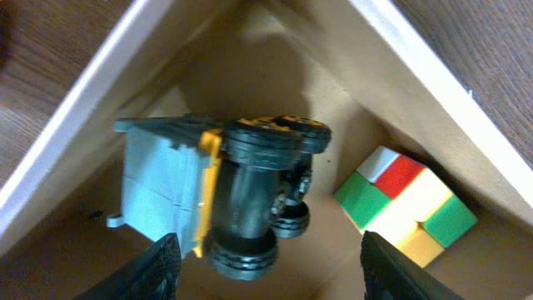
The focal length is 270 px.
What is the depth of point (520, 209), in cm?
11.2
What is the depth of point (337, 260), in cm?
21.2
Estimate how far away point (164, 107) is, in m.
0.171
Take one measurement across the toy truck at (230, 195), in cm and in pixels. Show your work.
True size ≈ 8.6 cm
Edge pixels: (122, 187), (302, 201)
Size in the image = √((302 − 122)² + (201 − 187)²) = 181 px
